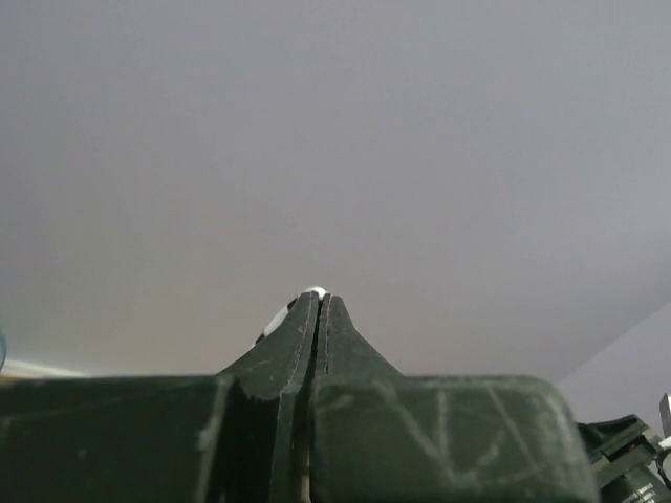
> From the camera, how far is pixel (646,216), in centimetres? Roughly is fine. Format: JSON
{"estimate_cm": 58}
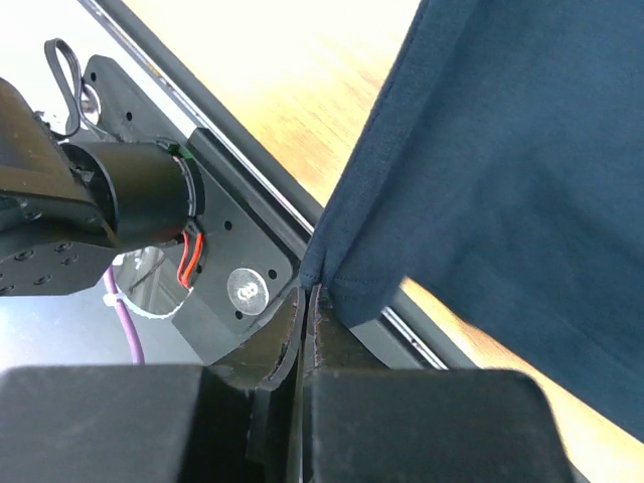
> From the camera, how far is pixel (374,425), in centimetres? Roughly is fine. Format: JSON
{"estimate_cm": 3}
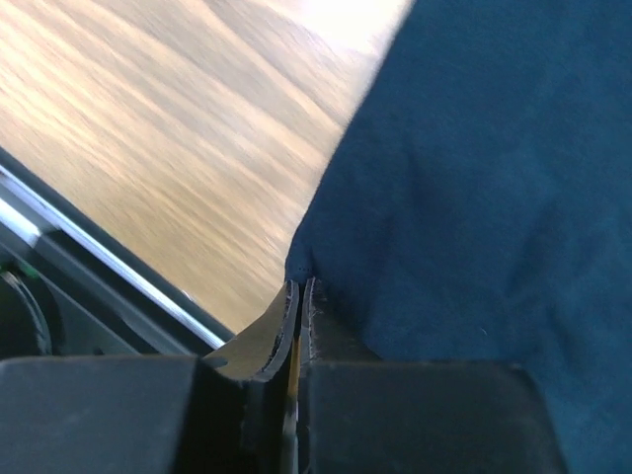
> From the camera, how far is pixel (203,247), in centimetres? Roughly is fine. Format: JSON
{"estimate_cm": 16}
